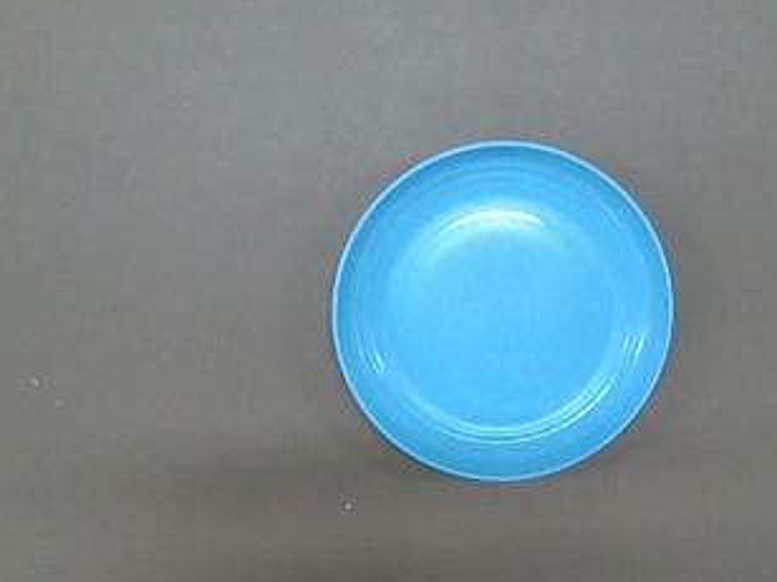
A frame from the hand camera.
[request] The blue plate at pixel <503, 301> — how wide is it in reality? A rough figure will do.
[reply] Approximately 0.20 m.
